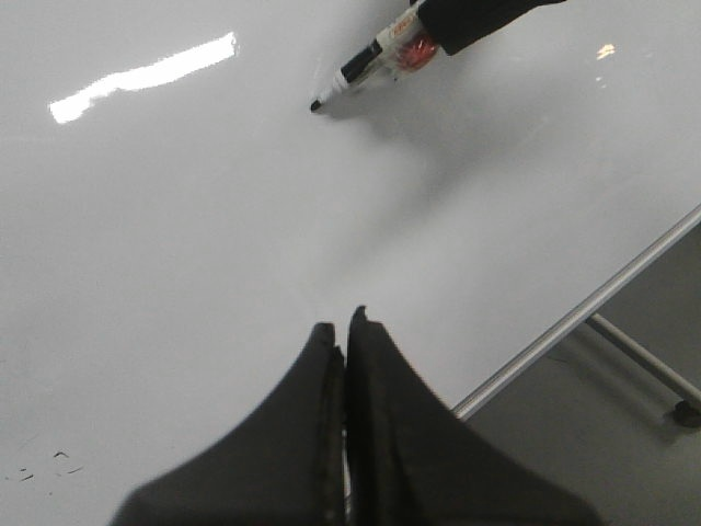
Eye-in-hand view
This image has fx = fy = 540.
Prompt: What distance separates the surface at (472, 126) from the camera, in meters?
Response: The depth is 0.403 meters.

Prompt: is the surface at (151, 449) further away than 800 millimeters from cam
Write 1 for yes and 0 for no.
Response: 0

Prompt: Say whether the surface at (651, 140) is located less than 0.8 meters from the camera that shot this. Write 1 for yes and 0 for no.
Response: 1

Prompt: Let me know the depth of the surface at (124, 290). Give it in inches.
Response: Around 12.1 inches.

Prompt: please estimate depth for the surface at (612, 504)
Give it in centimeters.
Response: It's 111.9 centimeters away.

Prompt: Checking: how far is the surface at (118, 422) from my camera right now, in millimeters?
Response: Maybe 316 millimeters.

